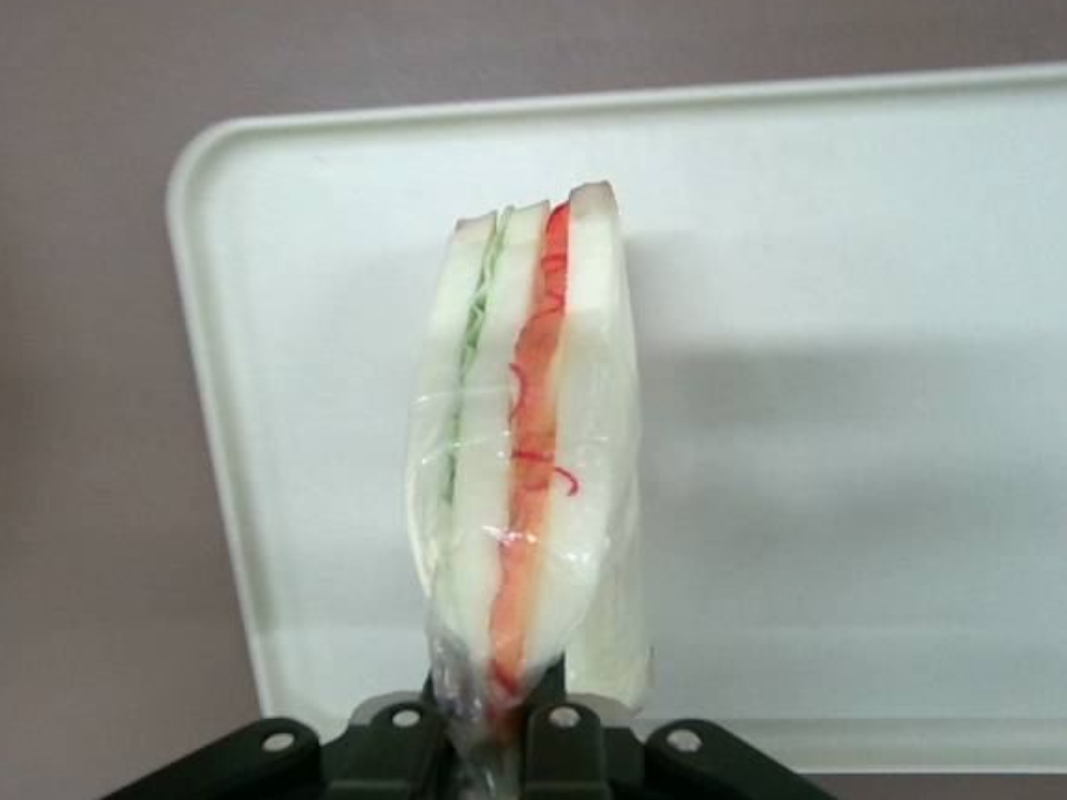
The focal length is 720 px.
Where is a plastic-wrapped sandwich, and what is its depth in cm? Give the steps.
Location: (525, 412)
Edges: (409, 455), (636, 444)
Span in pixels = sqrt((636 - 409)^2 + (455 - 444)^2) = 227 px
Physical span ≈ 4.7 cm
Distance from the camera = focal length * physical span / span in pixels = 720 * 4.7 / 227 = 14.9 cm
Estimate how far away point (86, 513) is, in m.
0.31
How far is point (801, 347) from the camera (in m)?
0.26
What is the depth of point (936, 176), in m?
0.25
